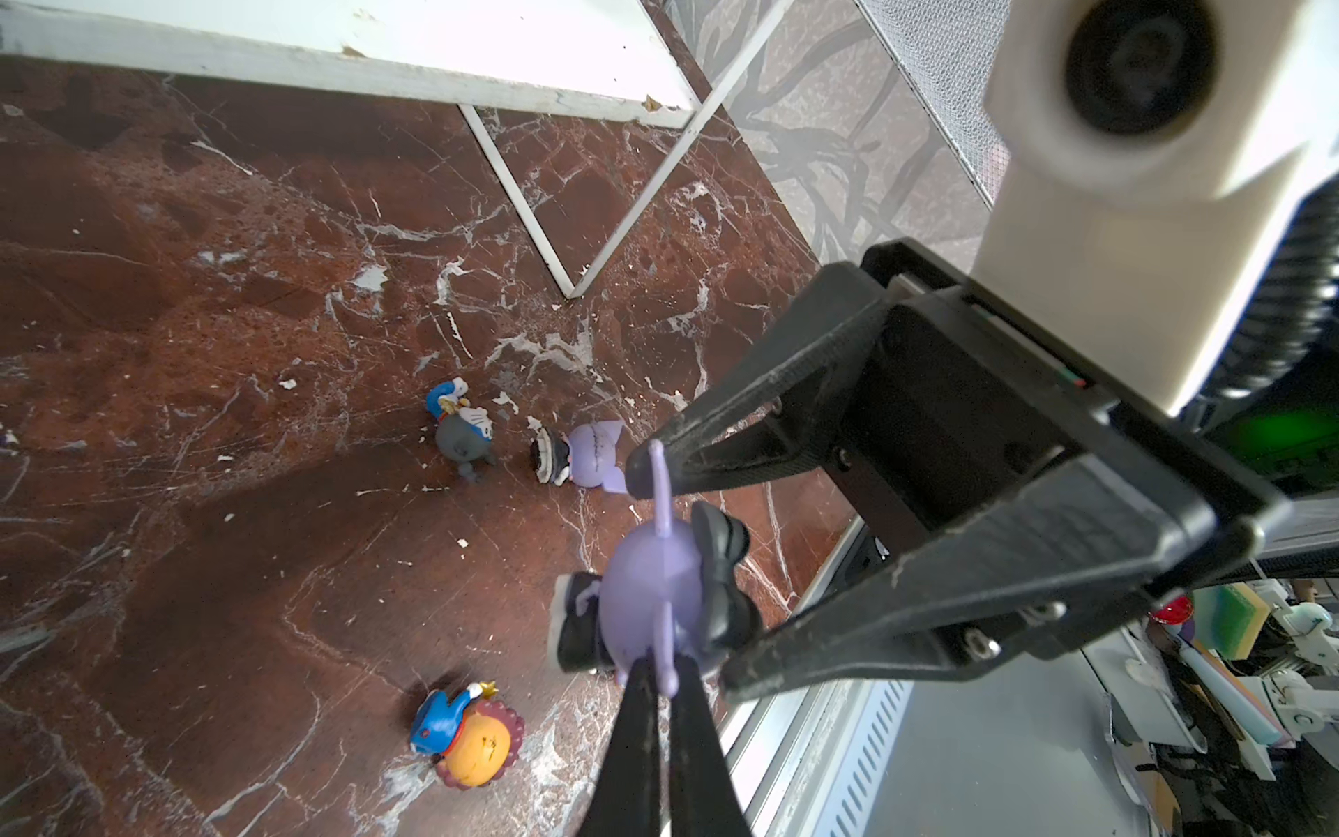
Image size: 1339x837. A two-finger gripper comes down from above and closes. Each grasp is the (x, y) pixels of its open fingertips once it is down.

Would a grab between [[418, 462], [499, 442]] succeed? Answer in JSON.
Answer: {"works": true}

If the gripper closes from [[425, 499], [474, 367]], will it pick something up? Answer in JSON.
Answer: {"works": false, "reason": "blocked"}

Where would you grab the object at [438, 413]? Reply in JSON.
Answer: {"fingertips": [[411, 442], [497, 430]]}

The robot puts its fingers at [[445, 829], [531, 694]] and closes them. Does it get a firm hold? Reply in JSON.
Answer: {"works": true}

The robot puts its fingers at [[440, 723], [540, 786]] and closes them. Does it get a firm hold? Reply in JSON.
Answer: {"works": false, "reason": "finger_hits_object"}

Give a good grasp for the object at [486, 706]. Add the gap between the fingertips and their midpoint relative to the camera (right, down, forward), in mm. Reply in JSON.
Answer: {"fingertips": [[416, 797], [512, 676]], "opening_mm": 56, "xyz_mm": [-93, 138, 220]}

